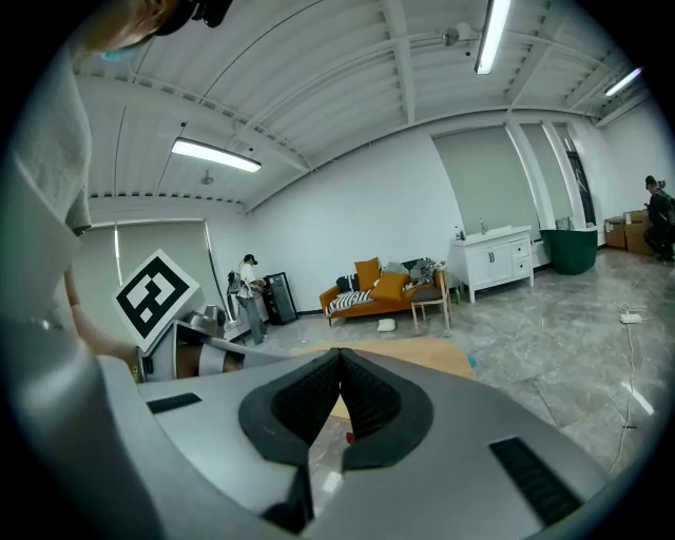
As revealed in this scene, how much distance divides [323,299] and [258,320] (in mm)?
1247

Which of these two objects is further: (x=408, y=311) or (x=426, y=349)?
(x=408, y=311)

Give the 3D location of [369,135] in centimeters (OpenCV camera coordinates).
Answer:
(45.6, -221.4, 209.2)

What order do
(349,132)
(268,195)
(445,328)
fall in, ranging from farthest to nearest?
(268,195)
(349,132)
(445,328)

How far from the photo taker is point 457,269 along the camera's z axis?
6.792 ft

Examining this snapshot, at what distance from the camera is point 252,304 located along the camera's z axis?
248.9cm

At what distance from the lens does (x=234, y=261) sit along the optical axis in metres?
3.012

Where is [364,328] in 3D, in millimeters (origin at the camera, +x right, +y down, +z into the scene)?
(305, 760, 2043)

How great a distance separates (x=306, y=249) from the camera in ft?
9.950

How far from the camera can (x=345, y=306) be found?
2178mm

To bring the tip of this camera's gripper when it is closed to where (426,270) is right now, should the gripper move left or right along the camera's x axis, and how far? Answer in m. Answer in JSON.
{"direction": "right", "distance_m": 1.152}

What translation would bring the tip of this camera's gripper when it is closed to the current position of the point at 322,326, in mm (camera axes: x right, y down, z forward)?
(-311, 847, 2416)

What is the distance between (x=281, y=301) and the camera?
3.078 m

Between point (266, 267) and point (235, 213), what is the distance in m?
1.470

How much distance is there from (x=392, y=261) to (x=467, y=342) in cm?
159.6

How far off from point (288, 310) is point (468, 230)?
138.81 inches

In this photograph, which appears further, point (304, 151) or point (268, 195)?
point (268, 195)

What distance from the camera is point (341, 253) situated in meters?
2.777

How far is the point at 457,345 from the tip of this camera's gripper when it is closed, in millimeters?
1558

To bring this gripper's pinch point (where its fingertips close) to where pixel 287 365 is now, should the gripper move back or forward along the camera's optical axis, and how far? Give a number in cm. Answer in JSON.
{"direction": "back", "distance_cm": 2.4}

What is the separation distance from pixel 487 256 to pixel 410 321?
4.148 ft

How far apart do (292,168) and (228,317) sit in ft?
10.507

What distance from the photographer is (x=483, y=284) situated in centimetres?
161.0

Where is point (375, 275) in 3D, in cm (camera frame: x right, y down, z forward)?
(53.1, 6.3, 241.1)

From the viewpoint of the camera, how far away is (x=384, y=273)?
2.294 metres

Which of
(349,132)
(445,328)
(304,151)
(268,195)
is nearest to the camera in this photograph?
(445,328)
